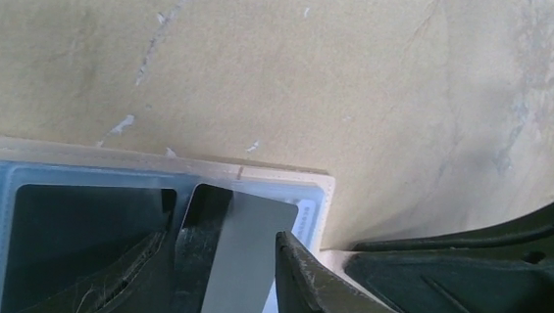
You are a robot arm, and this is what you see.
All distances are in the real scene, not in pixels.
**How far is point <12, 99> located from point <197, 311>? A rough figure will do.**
approximately 0.10 metres

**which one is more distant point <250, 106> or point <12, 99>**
point <250, 106>

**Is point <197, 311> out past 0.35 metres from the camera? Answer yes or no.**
no

